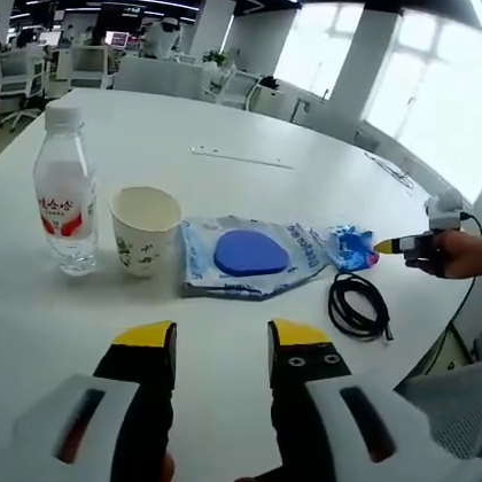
max dimension of the cup: 94 millimetres
distance camera to the blue lid: 312 millimetres
the blue lid @ (245, 253)–the cup @ (145, 214) distance: 138 millimetres
